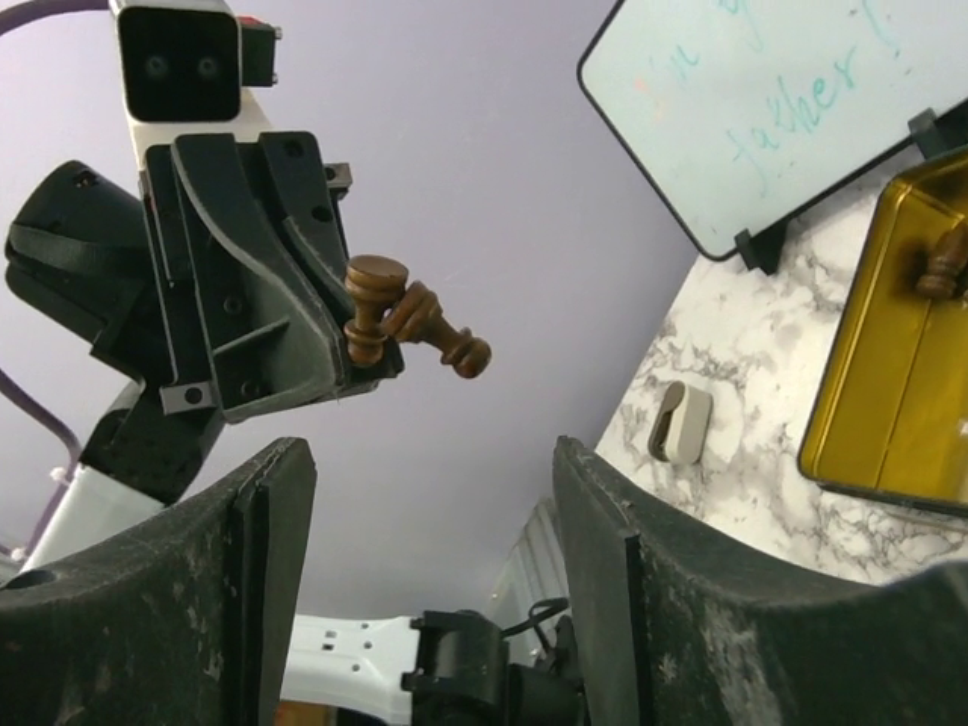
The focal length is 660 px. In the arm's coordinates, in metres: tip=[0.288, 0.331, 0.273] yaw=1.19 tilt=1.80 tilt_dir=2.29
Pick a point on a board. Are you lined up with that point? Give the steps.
Board: at (755, 94)
Spot straight below the gripper: right of the image
Error right in the image ≈ 0.174 m (measured in the arm's xy plane; from this camera angle, the point appears left of the landing spot)
Error up in the image ≈ 0.352 m
Image right, in the arm's axes = (cos(yaw), sin(yaw)) = (cos(1.19), sin(1.19)) = (0.372, 0.928)
Image up, in the arm's axes = (-sin(yaw), cos(yaw)) = (-0.928, 0.372)
Move = error right * image right + error up * image up = 0.174 * (0.372, 0.928) + 0.352 * (-0.928, 0.372) = (-0.262, 0.292) m
Target = tip + move = (0.288, 0.331) + (-0.262, 0.292) = (0.026, 0.623) m
Length of the move = sqrt((-0.262)^2 + 0.292^2) = 0.392 m
Lined up (within 0.02 m)? 0.392 >= 0.02, so no
